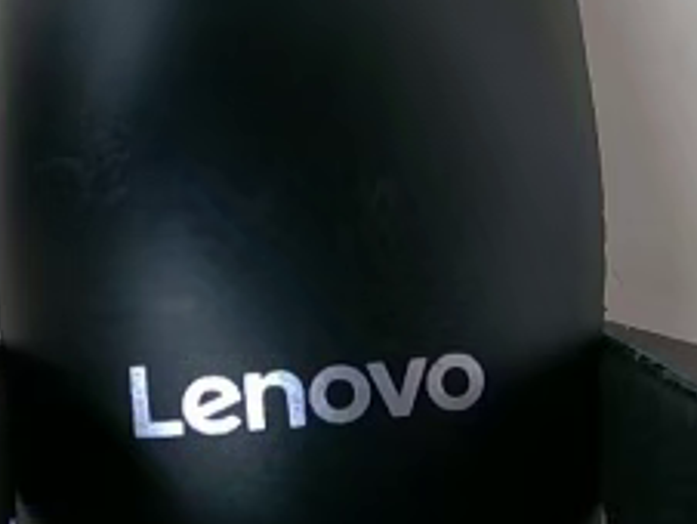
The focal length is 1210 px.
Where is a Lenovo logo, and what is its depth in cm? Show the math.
Location: (217, 405)
Edges: (134, 403), (482, 390)
Span in pixels = √((482 - 134)² + (403 - 390)²) = 348 px
True span ≈ 2.6 cm
Distance = focal length × true span / span in pixels = 1210 × 2.6 / 348 = 9.0 cm
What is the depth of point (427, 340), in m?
0.089
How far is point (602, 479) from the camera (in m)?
0.095
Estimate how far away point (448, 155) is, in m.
0.094
